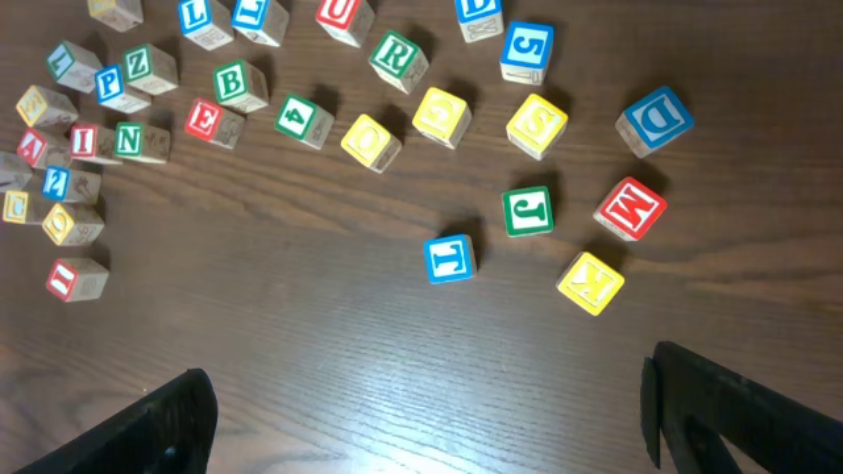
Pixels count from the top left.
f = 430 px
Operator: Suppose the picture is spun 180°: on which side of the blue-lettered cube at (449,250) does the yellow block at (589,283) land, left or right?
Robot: left
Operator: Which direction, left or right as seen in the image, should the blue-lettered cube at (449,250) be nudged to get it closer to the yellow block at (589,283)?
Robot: right
